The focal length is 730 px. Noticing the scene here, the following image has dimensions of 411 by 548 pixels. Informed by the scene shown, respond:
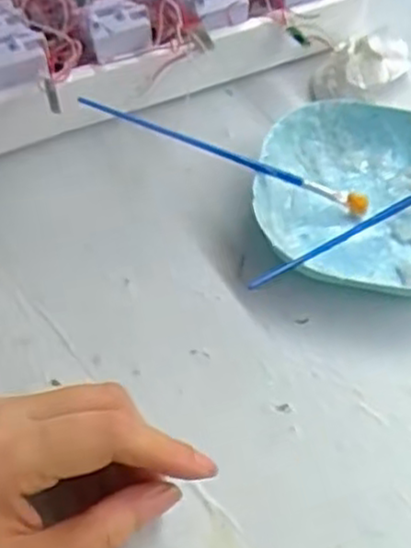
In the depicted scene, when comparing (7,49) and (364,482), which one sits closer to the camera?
(364,482)

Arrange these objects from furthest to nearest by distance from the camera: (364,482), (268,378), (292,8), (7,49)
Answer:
(292,8) > (7,49) > (268,378) > (364,482)

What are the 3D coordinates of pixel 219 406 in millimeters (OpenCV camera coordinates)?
(6, 60, 334)

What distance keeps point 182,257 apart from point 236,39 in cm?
15.5

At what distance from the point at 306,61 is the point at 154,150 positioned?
0.444 feet

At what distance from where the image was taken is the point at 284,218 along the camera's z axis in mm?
402

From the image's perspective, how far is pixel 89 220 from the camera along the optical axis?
405 millimetres

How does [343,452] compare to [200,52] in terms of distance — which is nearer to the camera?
[343,452]

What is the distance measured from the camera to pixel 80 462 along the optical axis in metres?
0.260

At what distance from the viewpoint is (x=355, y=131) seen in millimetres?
436

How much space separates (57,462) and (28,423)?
1.8 cm

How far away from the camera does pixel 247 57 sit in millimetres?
465

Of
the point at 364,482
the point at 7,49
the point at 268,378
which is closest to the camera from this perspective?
the point at 364,482

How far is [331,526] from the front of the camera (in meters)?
0.301

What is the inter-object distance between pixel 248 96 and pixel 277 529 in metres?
0.286

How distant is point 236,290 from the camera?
0.376m

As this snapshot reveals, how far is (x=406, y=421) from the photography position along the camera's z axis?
13.08 inches

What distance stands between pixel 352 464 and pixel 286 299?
9.0 centimetres

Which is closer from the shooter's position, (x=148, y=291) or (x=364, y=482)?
(x=364, y=482)

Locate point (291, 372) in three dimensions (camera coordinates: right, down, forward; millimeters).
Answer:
(41, 47, 347)

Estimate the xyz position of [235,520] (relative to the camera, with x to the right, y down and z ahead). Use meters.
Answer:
(0.013, 0.101, 0.302)

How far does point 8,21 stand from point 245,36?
0.142m

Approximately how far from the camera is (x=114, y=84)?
43.0cm
